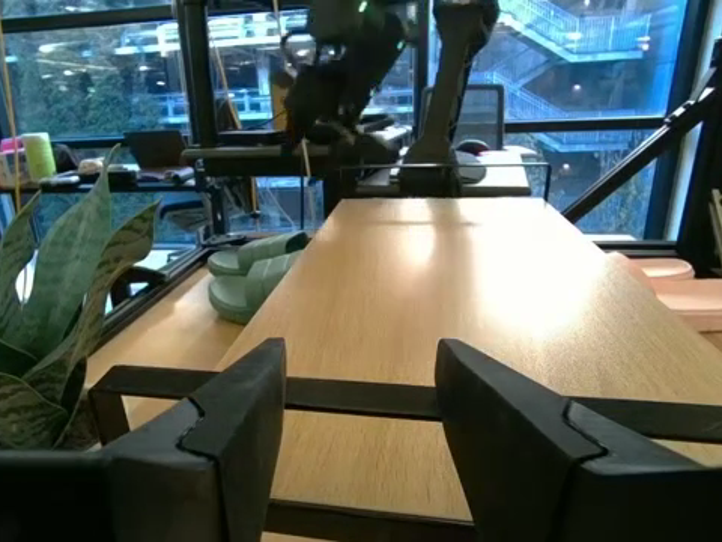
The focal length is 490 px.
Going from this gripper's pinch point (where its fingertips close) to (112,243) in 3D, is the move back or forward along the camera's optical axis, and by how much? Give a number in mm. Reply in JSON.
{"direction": "forward", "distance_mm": 98}

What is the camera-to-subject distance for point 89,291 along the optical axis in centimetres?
22.1

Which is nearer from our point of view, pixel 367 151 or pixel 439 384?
pixel 439 384

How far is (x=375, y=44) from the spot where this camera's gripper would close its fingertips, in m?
0.498

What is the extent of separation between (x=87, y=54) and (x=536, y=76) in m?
2.765

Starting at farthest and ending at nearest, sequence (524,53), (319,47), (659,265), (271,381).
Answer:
1. (524,53)
2. (659,265)
3. (319,47)
4. (271,381)

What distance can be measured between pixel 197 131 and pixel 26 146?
4.113 ft

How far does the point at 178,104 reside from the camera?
3.013m

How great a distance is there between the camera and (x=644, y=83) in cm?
305.5

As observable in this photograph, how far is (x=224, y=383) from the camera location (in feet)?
0.257

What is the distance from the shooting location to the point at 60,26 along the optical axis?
9.362 feet

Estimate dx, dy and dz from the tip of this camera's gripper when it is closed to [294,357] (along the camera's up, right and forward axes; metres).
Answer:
(-0.018, -0.031, 0.105)

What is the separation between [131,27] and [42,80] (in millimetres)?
685

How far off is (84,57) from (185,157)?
94.89 inches

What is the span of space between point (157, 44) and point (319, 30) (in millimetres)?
2921

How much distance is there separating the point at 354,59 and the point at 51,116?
3258 millimetres

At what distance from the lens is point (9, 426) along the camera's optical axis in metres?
0.225

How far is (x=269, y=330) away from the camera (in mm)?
243

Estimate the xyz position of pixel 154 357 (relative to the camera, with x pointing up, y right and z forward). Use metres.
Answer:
(-0.089, -0.214, 0.485)

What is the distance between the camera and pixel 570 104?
3.104m

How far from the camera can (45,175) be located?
1.958 metres

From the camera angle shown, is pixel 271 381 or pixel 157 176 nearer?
pixel 271 381

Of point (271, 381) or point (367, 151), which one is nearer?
point (271, 381)

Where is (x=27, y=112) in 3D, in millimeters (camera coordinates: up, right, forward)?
(1033, -2164, 2980)

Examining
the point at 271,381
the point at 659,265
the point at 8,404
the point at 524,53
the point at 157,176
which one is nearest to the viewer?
the point at 271,381

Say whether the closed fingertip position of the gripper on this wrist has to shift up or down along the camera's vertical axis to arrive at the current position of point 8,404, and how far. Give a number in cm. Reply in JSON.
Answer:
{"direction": "down", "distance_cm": 4.3}

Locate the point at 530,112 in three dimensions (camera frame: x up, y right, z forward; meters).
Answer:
(0.984, 1.041, 3.118)
